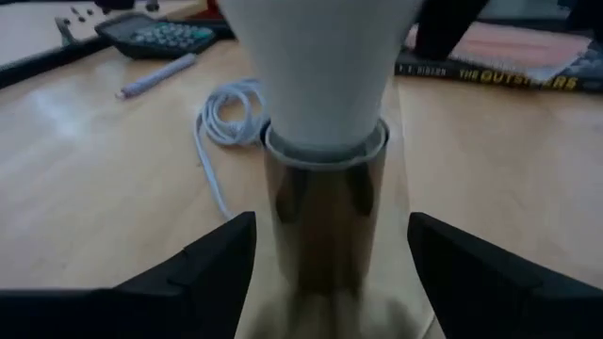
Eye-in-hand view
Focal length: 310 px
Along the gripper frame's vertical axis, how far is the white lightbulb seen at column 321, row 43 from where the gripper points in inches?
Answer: 2.3 up
